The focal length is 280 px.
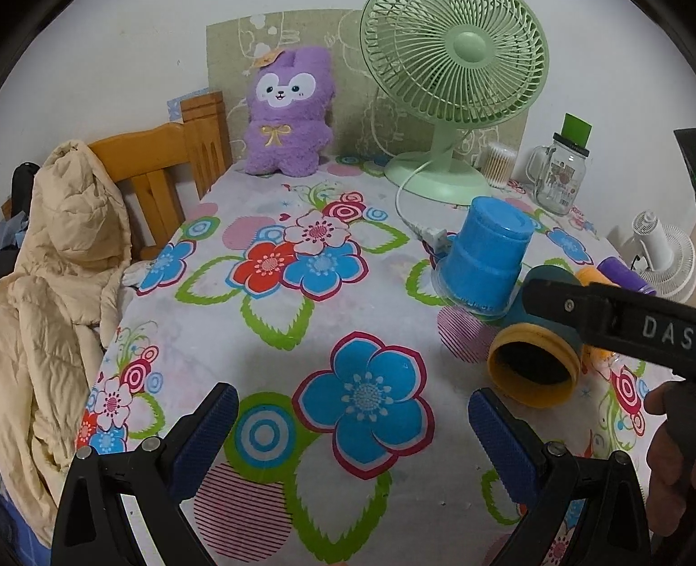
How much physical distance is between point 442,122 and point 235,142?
368mm

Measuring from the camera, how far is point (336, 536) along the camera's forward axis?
3.87 inches

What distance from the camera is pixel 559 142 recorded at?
32.1cm

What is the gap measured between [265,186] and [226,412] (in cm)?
34.2

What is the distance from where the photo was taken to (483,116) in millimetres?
261

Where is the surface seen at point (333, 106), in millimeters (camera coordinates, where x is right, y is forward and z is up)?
(-27, 418, 311)

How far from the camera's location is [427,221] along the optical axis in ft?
1.030

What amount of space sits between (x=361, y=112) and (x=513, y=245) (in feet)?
1.270

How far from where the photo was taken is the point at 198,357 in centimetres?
17.3

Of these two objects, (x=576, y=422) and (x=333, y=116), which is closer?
(x=576, y=422)

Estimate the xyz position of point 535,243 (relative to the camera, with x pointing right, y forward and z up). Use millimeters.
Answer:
(246, 304, 57)

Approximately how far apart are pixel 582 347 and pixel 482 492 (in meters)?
0.113

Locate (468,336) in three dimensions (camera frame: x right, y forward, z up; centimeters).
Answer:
(9.3, 19.6, -3.9)

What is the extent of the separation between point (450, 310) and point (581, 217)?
1.557ft

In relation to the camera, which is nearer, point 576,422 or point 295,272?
point 576,422

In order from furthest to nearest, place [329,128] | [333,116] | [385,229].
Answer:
[333,116] → [329,128] → [385,229]

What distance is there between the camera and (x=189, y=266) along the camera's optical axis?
0.244 meters

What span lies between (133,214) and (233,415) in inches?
25.84

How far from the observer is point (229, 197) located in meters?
0.347

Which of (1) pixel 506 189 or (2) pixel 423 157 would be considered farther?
(1) pixel 506 189

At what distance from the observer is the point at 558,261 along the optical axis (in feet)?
0.928

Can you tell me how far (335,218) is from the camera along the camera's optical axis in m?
0.307

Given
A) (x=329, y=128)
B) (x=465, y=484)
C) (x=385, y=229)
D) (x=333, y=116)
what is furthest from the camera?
(x=333, y=116)
